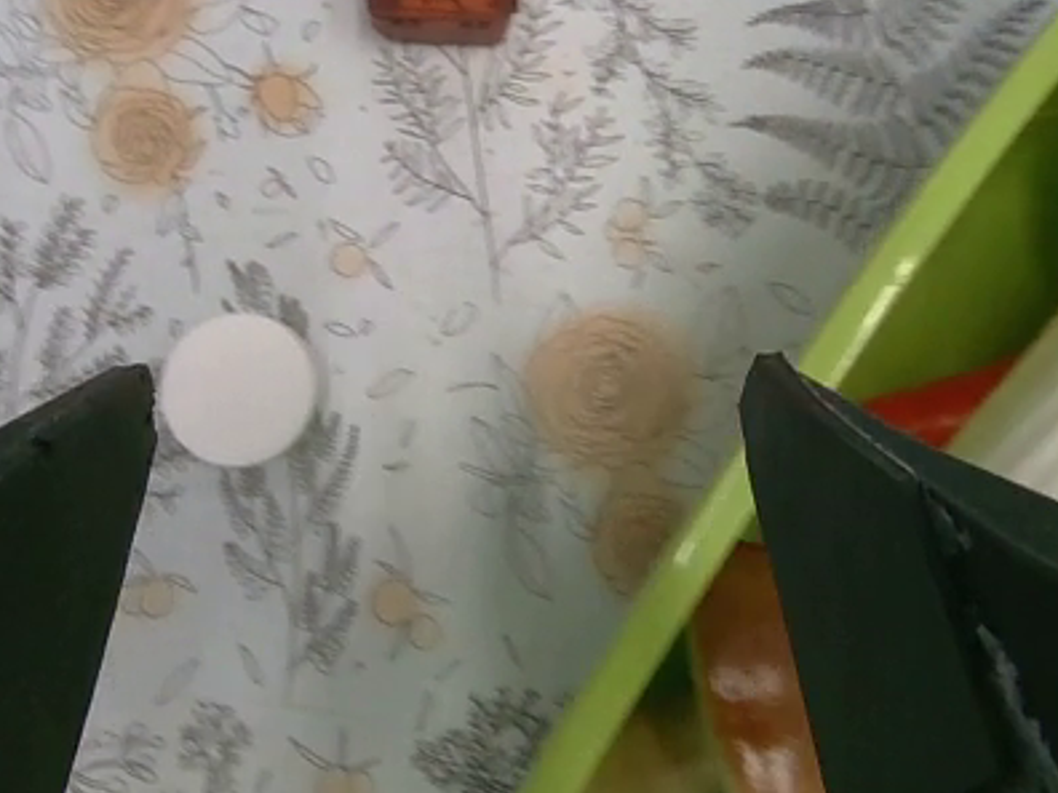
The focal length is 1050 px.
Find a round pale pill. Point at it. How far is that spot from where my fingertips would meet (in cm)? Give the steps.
Where the fingertips would meet: at (448, 389), depth ≈ 14.9 cm
Round pale pill: at (239, 383), depth ≈ 26.2 cm
Forward = object depth - fingertip depth = 26.2 - 14.9 = 11.3 cm
Right of the fingertips ≈ -5.3 cm
Down from the fingertips ≈ 1.3 cm
Total distance = √(forward² + right² + down²) = √(11.3² + (-5.3)² + 1.3²) = 12.5 cm
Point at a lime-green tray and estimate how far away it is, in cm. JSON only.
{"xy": [1000, 230], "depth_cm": 28.1}
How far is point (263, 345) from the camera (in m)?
0.264
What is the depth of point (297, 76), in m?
0.287
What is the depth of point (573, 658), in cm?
26.7
